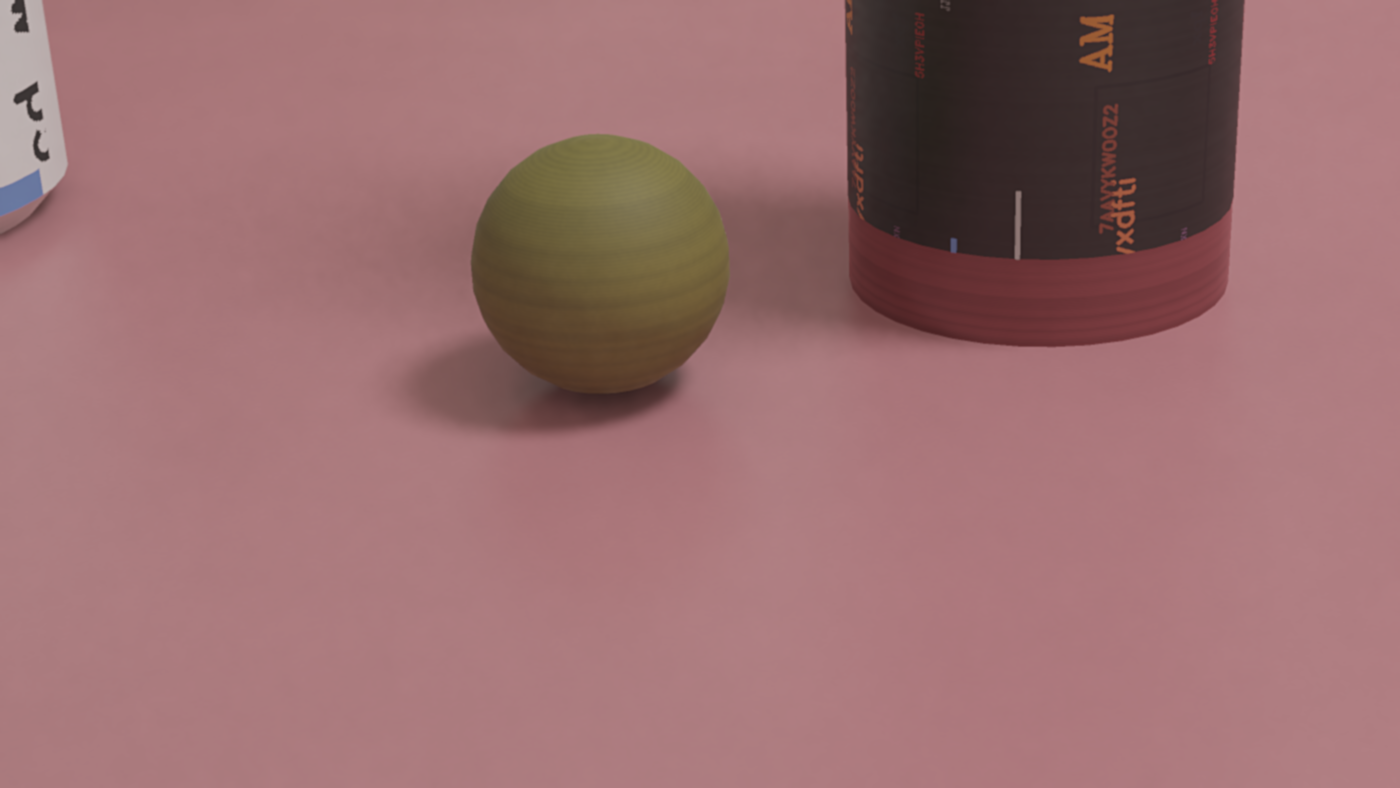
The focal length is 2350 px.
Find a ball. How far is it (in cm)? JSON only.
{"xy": [600, 263], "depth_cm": 34.2}
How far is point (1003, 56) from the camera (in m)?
0.357
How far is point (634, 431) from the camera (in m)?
0.353
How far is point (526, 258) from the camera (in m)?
0.345
